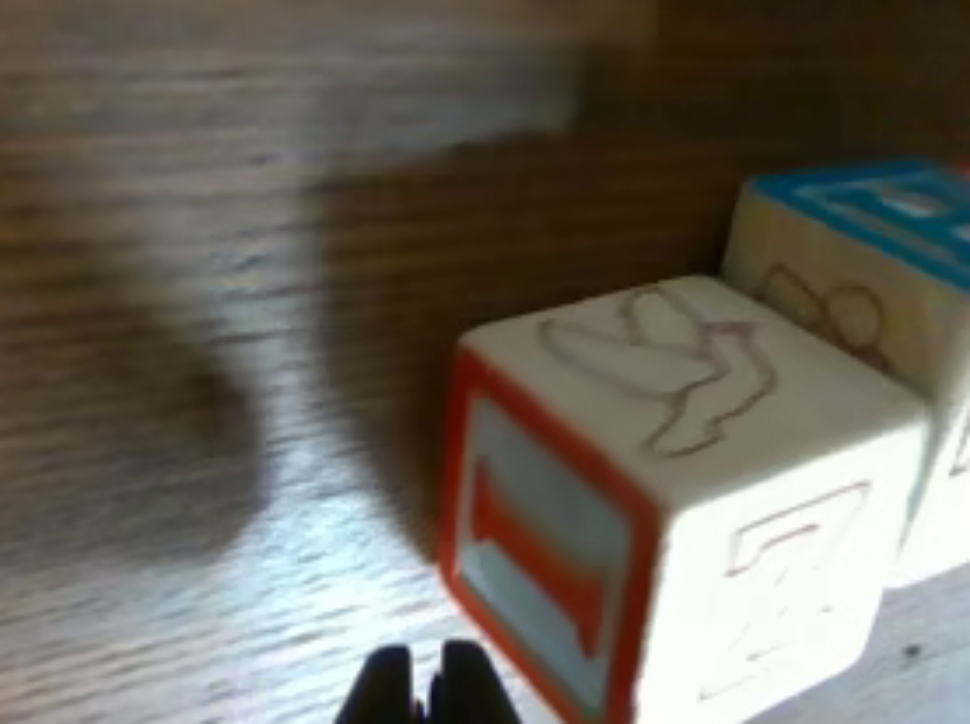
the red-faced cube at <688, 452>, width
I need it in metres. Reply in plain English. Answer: To fit around the red-faced cube at <688, 452>, the fingers should spread 0.044 metres.
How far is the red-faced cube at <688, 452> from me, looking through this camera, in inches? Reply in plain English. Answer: The red-faced cube at <688, 452> appears at a camera distance of 3.5 inches.
